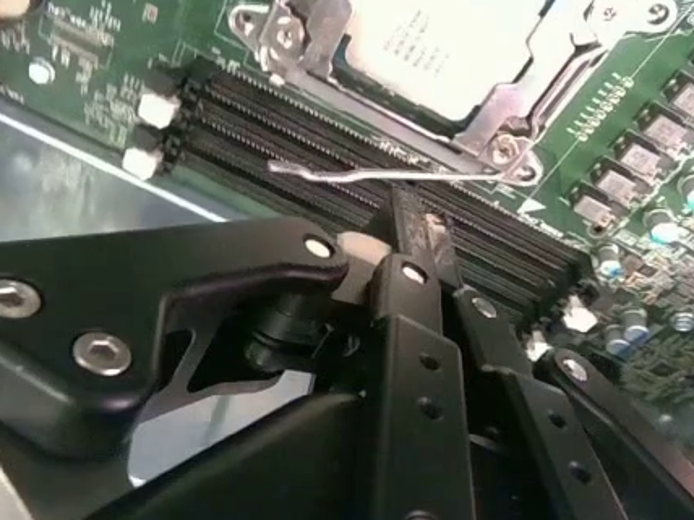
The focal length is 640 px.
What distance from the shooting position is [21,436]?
68 mm

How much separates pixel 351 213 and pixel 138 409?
153 mm

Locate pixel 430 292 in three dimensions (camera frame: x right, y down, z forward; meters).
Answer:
(0.015, 0.006, 0.118)

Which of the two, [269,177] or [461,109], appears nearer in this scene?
[461,109]

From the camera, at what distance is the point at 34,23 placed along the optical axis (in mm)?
194

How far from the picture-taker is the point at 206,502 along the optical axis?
0.211ft

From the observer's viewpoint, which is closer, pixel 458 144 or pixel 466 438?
pixel 466 438

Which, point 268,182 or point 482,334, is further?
point 268,182

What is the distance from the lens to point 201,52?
19.1cm

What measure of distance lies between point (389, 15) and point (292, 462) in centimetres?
12.9

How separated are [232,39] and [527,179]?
9.9 centimetres

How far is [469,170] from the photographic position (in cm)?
20.1

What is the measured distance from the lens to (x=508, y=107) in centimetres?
17.9

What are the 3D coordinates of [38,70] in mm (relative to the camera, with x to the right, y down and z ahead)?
(-96, -59, 201)

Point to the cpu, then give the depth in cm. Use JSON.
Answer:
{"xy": [438, 17], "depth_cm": 16.5}

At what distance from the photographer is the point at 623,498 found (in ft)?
0.327

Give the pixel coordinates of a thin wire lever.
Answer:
(334, 174)

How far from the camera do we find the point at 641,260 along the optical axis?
21.2cm
